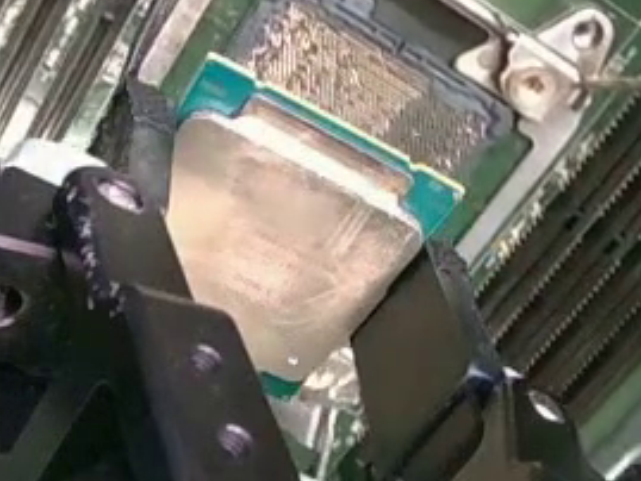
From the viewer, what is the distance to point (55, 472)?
92 mm

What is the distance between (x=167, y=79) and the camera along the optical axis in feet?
0.565

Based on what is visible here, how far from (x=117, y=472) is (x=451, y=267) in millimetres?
83

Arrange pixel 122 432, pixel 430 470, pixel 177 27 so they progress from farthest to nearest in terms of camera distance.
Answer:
pixel 177 27 → pixel 430 470 → pixel 122 432

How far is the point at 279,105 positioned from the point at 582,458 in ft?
0.205

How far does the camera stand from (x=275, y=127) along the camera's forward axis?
0.140m

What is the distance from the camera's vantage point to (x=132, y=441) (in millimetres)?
78

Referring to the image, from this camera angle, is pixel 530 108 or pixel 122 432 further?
pixel 530 108

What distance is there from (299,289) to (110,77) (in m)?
0.055

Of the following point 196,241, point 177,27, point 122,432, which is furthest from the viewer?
point 177,27

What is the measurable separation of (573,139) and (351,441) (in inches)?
3.15

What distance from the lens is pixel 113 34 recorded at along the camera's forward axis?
167 millimetres

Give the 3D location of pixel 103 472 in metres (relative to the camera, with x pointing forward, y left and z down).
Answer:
(0.077, 0.018, 0.019)

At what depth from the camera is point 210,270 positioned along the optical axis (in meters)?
0.147

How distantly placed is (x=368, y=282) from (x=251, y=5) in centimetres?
5.5

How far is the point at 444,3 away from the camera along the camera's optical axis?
0.171 meters

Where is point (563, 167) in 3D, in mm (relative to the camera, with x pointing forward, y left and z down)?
(188, -46, -14)

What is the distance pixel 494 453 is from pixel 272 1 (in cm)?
9.0

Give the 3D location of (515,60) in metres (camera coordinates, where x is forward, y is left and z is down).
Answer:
(0.173, -0.034, -0.032)

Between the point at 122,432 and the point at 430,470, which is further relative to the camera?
the point at 430,470

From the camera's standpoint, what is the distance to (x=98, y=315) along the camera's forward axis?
92 mm

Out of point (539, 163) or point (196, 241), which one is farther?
point (539, 163)

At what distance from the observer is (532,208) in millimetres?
191
